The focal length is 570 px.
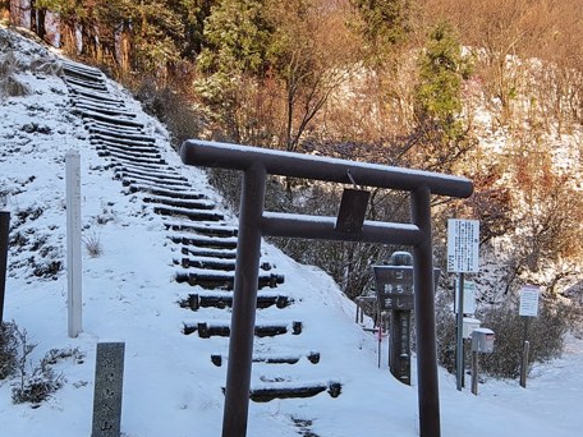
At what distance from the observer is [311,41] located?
1857 centimetres

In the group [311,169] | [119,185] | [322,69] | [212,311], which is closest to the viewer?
[311,169]

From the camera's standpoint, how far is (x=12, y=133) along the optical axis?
1348 cm

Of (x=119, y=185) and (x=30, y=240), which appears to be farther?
(x=119, y=185)

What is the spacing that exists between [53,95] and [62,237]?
749 centimetres

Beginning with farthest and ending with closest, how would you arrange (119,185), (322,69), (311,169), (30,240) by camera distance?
(322,69), (119,185), (30,240), (311,169)

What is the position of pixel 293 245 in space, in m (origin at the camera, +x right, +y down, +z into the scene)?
(0.09, 0.64, 12.75)

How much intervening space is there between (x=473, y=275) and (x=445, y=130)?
5682mm

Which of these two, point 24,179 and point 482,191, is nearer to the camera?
point 24,179

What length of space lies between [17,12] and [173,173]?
48.6 feet

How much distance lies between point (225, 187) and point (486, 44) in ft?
68.4

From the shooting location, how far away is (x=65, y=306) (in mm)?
7367

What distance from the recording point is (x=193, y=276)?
328 inches

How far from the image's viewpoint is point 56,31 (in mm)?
23528

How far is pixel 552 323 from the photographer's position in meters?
13.7

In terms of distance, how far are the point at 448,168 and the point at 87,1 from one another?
46.3ft

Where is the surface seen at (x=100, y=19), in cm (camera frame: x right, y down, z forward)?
(-659, -693, 2090)

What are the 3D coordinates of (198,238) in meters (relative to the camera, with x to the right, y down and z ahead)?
(-1.49, 0.35, 9.54)

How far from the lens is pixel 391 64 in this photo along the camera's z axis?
993 inches

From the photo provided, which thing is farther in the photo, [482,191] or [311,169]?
[482,191]

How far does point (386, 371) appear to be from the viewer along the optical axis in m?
7.51

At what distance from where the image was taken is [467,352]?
35.7 ft

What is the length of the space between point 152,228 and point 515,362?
737 centimetres
